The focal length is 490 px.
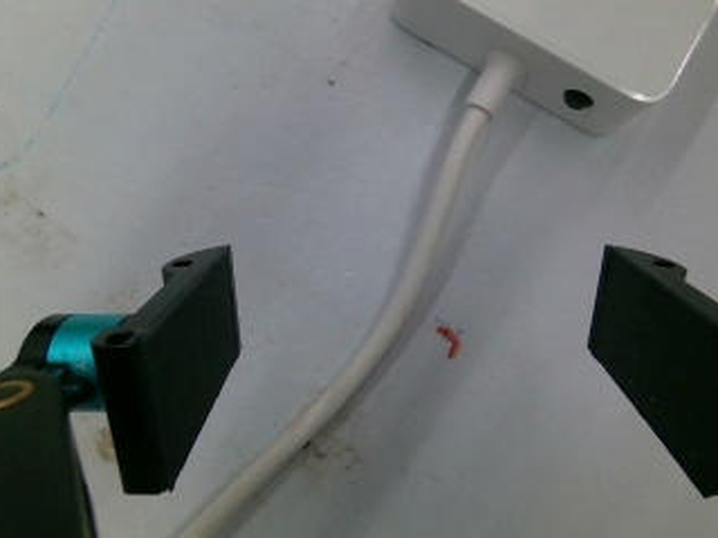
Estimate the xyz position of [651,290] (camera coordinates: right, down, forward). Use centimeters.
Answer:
(5.3, 0.4, 8.6)

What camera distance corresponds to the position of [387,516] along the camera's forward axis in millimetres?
158

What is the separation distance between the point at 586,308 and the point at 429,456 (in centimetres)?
7.1

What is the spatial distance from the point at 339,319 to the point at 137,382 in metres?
0.094

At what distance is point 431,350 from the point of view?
15.9 centimetres

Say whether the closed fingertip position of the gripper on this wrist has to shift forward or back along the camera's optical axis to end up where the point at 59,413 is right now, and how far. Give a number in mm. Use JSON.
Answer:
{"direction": "back", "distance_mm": 52}

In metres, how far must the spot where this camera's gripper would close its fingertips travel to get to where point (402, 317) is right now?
0.044

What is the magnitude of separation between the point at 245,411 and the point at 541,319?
101mm

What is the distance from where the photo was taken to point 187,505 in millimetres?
159

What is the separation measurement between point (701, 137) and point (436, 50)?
0.306 ft

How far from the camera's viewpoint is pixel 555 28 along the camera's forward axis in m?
0.131

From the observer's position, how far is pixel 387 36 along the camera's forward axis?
0.161 m

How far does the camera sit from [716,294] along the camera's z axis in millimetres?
157

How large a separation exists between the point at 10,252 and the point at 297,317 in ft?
0.318

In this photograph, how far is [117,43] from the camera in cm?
16.3

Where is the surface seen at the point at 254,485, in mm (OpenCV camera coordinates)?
(-33, 70, 157)

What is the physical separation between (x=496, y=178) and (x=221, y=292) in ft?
0.330

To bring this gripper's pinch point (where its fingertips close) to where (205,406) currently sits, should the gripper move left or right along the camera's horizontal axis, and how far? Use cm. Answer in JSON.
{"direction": "left", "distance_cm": 4.1}

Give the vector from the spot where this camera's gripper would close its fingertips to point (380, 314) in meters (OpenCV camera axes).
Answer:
(-0.006, 0.008, 0.046)

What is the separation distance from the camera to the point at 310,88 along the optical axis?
16.1cm

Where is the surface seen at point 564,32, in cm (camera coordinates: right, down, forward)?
(5.6, -6.5, 13.1)

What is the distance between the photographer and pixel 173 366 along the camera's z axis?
7.8 centimetres
